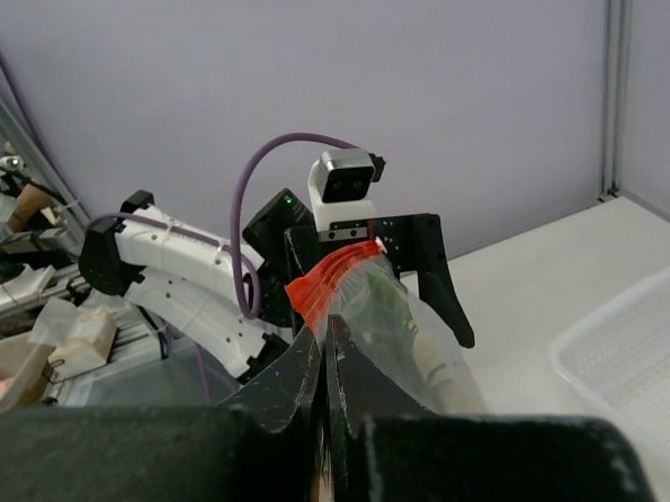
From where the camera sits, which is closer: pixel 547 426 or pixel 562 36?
pixel 547 426

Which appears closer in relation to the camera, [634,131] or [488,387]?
[488,387]

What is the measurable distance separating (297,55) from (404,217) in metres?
0.459

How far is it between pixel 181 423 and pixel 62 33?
0.797 meters

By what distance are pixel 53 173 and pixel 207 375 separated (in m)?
0.444

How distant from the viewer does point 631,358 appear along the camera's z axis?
580mm

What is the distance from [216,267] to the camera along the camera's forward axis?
511 mm

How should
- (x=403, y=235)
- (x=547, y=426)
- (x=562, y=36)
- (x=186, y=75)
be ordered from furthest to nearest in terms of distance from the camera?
(x=562, y=36) > (x=186, y=75) > (x=403, y=235) > (x=547, y=426)

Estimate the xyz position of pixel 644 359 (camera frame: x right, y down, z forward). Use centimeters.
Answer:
(42.0, 14.7, 58.6)

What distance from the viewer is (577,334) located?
0.547m

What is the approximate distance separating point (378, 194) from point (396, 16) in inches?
12.37

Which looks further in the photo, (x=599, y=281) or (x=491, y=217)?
(x=491, y=217)

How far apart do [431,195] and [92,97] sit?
0.631 m

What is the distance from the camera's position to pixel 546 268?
0.798 meters

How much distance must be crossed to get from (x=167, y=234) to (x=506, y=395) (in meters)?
0.509

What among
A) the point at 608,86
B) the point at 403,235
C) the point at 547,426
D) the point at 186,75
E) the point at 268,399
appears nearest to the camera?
the point at 547,426

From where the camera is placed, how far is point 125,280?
57.8 cm

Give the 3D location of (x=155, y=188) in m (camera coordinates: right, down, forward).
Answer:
(-0.320, -0.112, 0.790)

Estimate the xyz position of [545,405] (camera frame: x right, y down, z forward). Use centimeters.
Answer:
(28.8, 21.2, 59.2)

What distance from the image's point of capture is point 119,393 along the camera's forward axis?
88.2 cm

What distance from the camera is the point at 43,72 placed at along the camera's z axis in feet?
2.195

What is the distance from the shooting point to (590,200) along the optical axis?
3.220 ft

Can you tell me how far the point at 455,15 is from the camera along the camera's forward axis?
73.4cm
